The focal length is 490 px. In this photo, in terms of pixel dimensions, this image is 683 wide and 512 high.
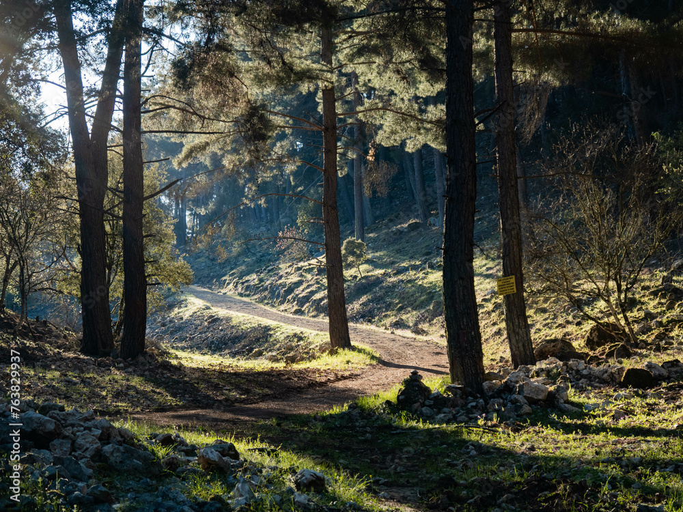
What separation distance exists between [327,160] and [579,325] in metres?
7.63

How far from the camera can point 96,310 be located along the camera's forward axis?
11.3 meters

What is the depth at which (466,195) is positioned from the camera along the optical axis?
7293 millimetres

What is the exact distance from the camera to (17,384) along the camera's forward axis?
623 centimetres

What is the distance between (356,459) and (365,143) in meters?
16.5

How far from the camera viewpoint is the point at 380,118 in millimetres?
13172

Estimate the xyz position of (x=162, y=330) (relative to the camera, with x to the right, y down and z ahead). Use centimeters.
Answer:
(-1034, 431, 2802)

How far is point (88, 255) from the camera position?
1135 cm

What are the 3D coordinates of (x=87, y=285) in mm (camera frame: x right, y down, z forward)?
(-5899, 673, 11266)

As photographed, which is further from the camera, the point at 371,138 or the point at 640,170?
the point at 371,138

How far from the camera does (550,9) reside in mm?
9820

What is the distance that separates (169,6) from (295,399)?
8289 mm

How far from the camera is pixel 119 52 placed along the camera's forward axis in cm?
1063

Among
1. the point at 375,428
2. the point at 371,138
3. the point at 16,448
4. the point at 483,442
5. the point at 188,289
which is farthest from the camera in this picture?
the point at 188,289

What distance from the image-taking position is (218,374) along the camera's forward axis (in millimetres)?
10680

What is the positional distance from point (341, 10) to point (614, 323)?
963cm

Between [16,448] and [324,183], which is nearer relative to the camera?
[16,448]

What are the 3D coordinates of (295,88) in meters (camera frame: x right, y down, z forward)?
(-1.19, -4.34, 12.58)

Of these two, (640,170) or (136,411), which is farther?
(640,170)

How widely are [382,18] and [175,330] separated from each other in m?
21.6

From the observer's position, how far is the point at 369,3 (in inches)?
473

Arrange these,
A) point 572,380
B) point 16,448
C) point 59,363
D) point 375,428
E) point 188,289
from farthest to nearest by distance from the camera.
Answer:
point 188,289
point 59,363
point 572,380
point 375,428
point 16,448

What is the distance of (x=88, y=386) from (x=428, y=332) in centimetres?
1380
